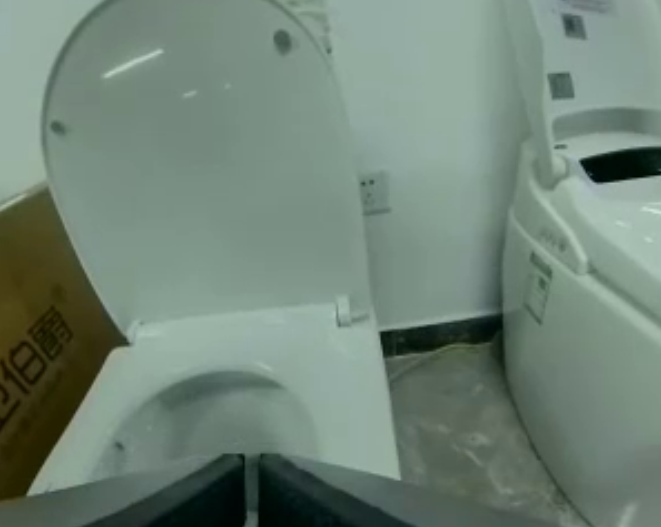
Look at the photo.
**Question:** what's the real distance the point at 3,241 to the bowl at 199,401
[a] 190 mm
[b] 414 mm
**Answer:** b

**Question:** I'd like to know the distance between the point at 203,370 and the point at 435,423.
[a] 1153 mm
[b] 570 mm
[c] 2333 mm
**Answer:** b

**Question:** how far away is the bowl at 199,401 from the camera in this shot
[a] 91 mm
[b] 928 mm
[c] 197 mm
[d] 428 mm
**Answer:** d

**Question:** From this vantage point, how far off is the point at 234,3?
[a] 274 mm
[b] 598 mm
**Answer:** a

